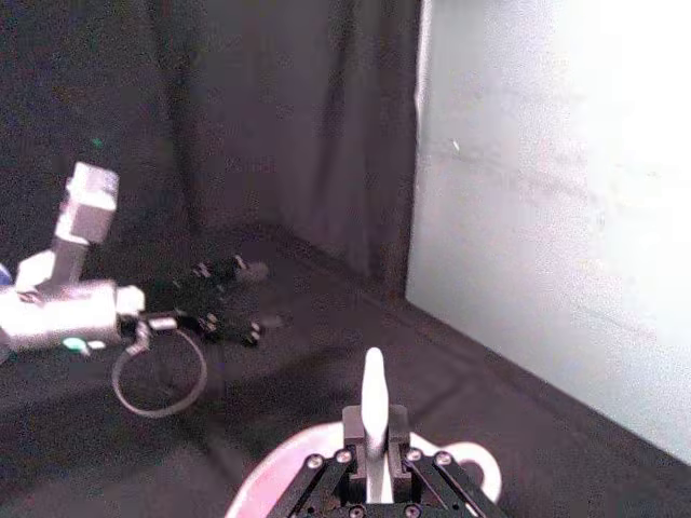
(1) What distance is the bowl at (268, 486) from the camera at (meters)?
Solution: Relative to the camera, the bowl at (268, 486) sits at a depth of 0.321 m.
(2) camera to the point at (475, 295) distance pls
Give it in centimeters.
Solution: Seen from the camera, the point at (475, 295) lies at a depth of 93.3 cm.
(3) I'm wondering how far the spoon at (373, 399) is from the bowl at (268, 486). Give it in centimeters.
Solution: From the bowl at (268, 486) to the spoon at (373, 399) it is 22.5 cm.
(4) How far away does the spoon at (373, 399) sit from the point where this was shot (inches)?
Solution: The distance between the lens and the spoon at (373, 399) is 5.8 in.
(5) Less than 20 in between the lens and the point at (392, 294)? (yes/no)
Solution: no
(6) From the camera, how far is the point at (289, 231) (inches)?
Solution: The distance from the camera to the point at (289, 231) is 36.5 in.
